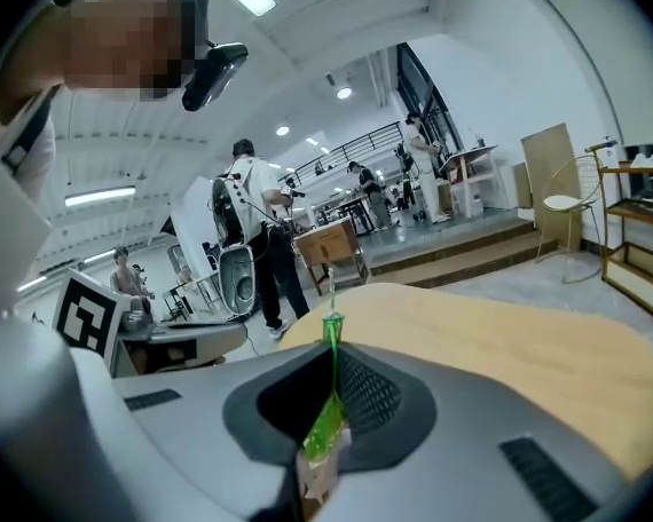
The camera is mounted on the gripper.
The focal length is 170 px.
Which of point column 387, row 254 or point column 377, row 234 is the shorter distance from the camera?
point column 387, row 254
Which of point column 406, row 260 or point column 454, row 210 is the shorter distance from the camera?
point column 406, row 260
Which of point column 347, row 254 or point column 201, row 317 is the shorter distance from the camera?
point column 347, row 254
